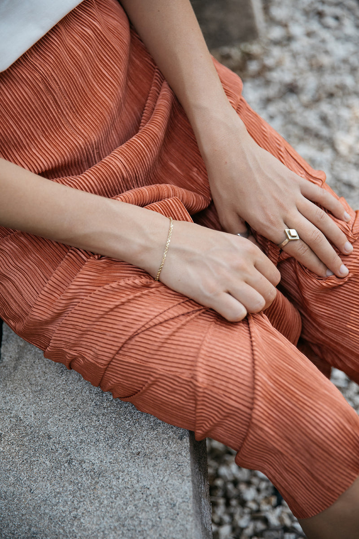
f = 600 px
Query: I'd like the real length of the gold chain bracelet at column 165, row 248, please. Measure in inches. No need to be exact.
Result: 2
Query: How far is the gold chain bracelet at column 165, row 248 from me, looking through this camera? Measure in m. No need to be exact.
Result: 0.52
